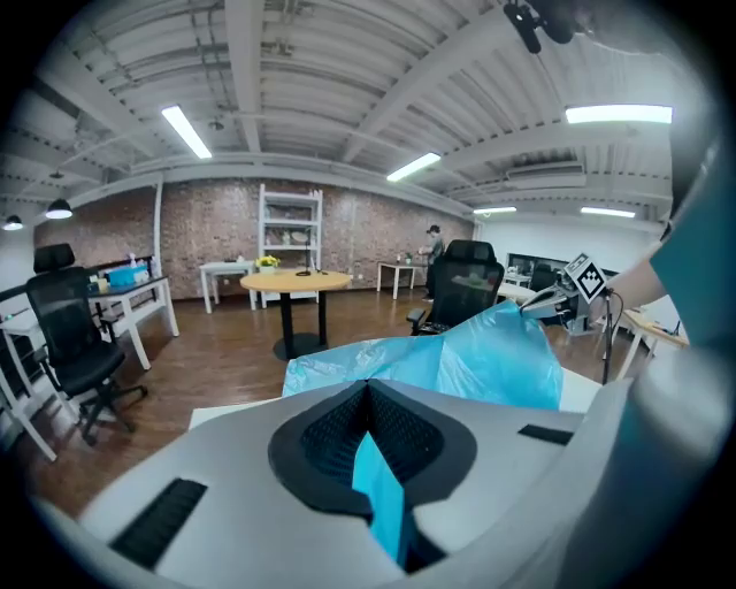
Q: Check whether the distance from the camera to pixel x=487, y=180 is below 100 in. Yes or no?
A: no
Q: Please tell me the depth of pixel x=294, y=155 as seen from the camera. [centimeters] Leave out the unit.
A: 241
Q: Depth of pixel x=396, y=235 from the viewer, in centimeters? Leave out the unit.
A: 436
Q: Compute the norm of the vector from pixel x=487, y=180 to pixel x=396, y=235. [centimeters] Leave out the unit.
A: 269
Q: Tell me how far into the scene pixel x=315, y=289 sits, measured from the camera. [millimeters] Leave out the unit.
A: 1212
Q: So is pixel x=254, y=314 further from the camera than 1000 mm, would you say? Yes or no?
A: yes
